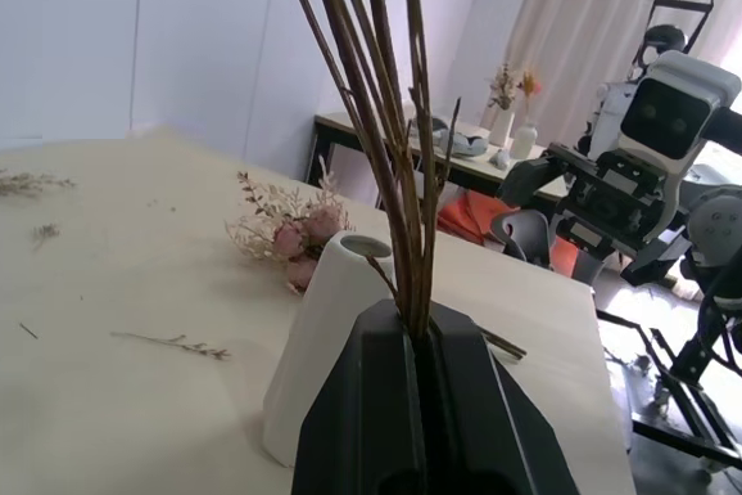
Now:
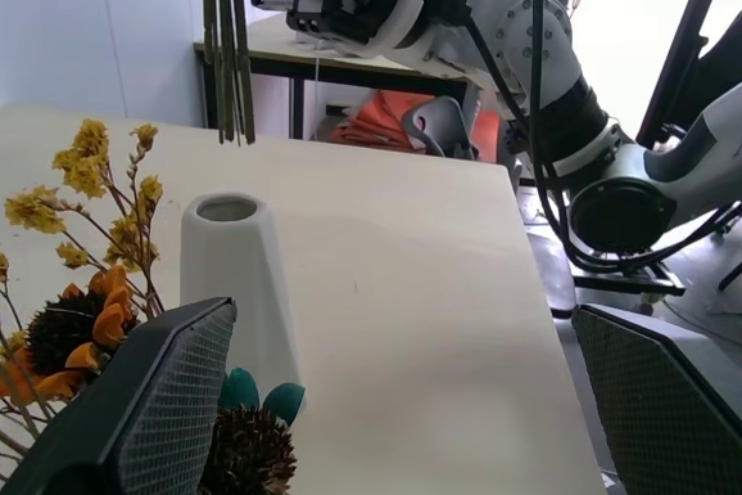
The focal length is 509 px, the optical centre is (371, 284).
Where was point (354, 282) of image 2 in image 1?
hidden
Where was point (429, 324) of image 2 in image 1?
hidden
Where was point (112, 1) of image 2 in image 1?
[265, 63]
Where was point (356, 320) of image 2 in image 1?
hidden
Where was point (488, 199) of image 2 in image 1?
[571, 314]
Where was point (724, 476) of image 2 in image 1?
on the gripper
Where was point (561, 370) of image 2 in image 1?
out of view
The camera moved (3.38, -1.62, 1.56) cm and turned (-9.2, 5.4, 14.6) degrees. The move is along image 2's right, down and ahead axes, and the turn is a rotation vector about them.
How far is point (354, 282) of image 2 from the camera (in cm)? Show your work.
In image 1: hidden, so can't triangulate
Depth ≈ 45.4 cm
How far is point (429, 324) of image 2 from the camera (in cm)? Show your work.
In image 1: hidden, so can't triangulate
Depth ≈ 41.1 cm
